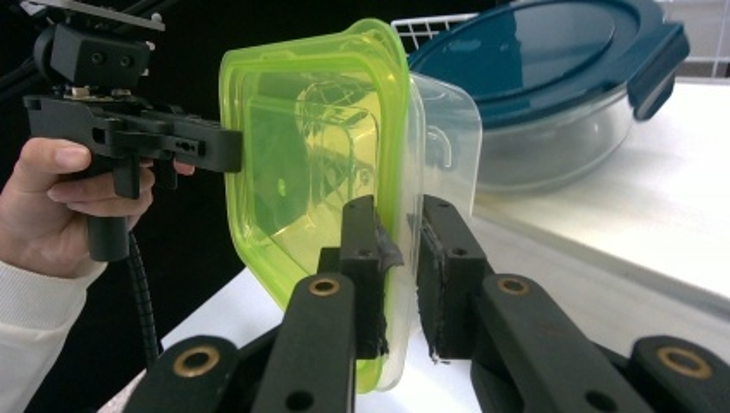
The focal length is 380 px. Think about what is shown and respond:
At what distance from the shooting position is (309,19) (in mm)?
1300

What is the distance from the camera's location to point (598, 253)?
0.611 ft

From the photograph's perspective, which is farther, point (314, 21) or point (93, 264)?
point (314, 21)

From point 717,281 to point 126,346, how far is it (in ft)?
4.834

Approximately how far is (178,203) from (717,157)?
1268 mm

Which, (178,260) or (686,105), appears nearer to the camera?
(686,105)

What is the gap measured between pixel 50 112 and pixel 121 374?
1.352 meters

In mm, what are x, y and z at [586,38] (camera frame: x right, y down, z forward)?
(119, -90, 200)

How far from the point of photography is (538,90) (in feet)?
0.610

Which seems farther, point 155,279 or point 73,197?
point 155,279

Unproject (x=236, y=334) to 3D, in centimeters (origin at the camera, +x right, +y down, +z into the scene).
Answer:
(-17.7, 17.8, 51.7)

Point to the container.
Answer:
(312, 145)

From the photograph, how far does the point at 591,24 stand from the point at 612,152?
7.4 centimetres

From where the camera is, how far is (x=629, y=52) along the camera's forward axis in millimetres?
174

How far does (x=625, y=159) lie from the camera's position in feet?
0.720

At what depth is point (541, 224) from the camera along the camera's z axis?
0.684ft

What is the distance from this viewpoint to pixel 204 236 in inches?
50.50

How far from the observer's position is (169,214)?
118.8 centimetres
